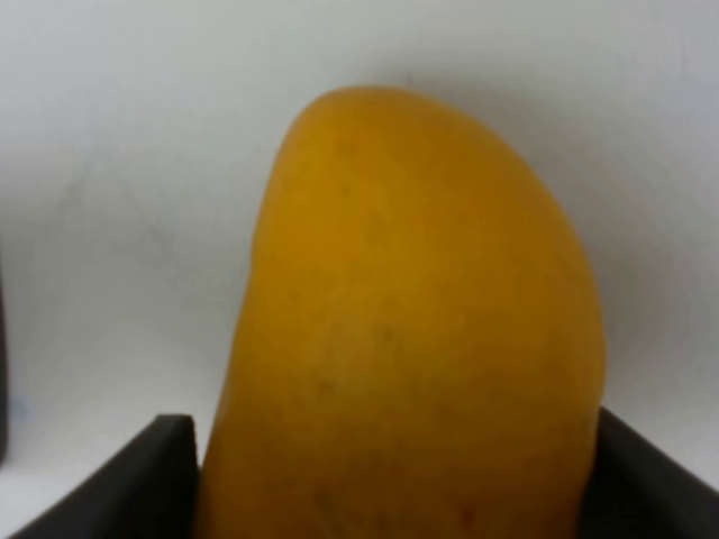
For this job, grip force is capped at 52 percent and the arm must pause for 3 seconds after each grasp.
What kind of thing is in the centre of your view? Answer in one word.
Fruit
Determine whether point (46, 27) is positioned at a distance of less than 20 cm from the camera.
Yep
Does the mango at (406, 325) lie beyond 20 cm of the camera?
Nope
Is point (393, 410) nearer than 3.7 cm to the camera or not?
Nope
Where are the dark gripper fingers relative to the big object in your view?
The dark fingers are at the bottom of the view, one on either side of the big object.
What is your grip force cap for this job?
My grip force is capped at 52 percent.
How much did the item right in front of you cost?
I can't tell its price from the photo.
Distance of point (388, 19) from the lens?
Approx. 13.4 cm
